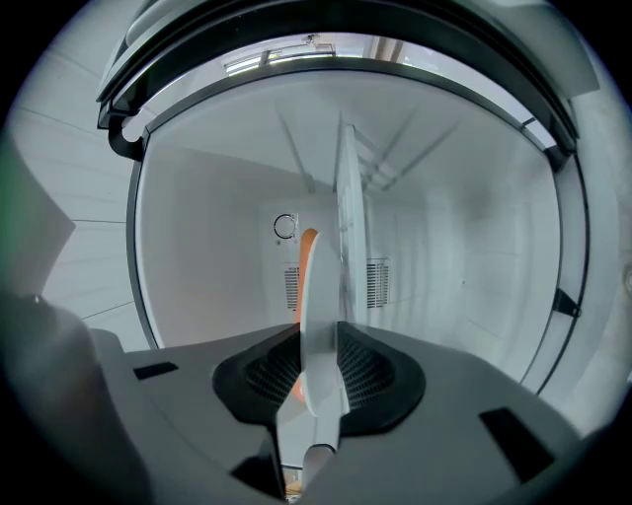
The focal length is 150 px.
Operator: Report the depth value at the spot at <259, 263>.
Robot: Approximately 25.4 cm.
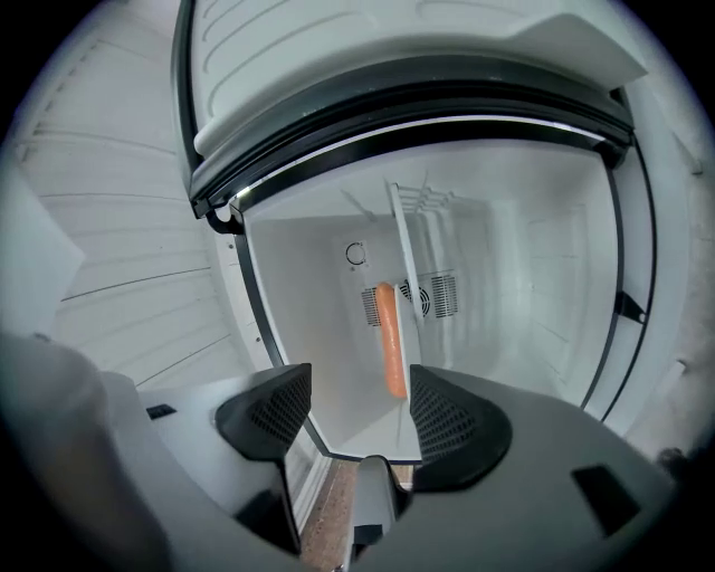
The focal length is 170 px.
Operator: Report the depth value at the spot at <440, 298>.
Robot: Approximately 32.5 cm.
